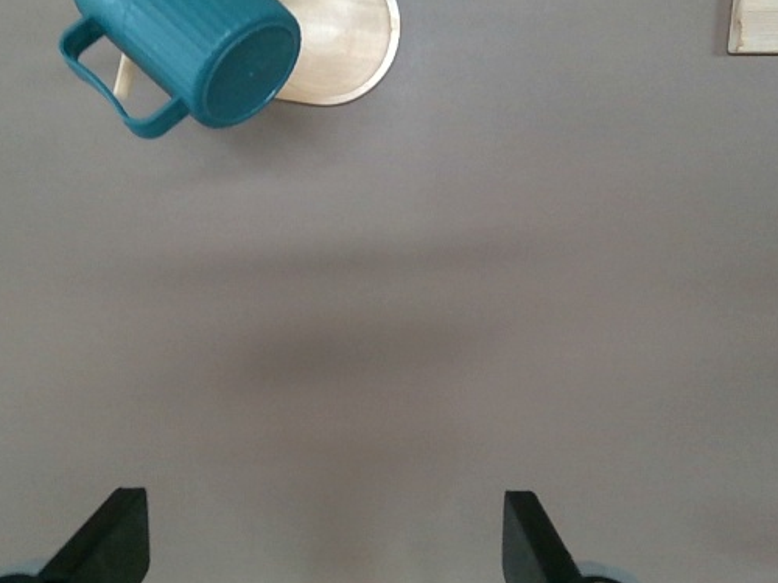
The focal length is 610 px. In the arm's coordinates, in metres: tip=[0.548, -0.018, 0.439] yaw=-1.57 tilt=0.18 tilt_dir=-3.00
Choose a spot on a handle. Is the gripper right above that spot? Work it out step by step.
Handle: at (84, 33)
Spot straight below the gripper: (345, 217)
Offset right in the image ≈ -0.135 m
Offset up in the image ≈ 0.146 m
Image right, in the arm's axes = (cos(yaw), sin(yaw)) = (cos(-1.57), sin(-1.57)) = (0.001, -1.000)
Image up, in the arm's axes = (-sin(yaw), cos(yaw)) = (1.000, 0.001)
Move = offset right × image right + offset up × image up = -0.135 × (0.001, -1.000) + 0.146 × (1.000, 0.001) = (0.146, 0.135) m
Goal = tip + move = (0.548, -0.018) + (0.146, 0.135) = (0.694, 0.117) m
Distance to move = √(0.146² + 0.135²) = 0.199 m
Lined up (within 0.02 m)? 0.199 ≥ 0.02, so no
